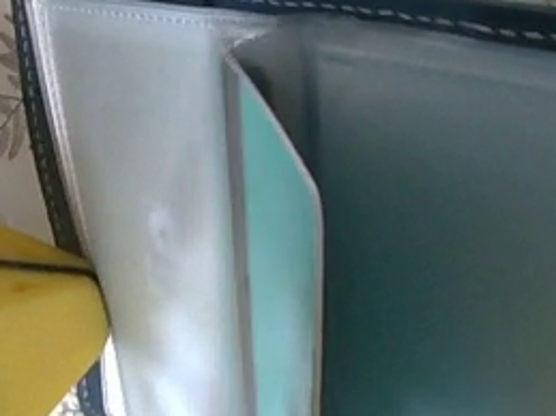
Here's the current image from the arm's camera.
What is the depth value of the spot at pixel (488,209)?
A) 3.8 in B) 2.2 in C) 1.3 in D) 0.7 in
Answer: A) 3.8 in
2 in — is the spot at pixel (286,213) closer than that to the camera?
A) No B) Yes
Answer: A) No
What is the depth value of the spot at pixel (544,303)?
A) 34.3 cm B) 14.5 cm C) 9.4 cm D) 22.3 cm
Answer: C) 9.4 cm
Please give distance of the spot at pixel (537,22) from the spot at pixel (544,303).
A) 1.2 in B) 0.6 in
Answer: A) 1.2 in
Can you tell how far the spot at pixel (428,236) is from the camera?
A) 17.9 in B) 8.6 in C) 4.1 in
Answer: C) 4.1 in
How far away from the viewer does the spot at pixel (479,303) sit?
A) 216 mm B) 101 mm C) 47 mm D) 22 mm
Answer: B) 101 mm
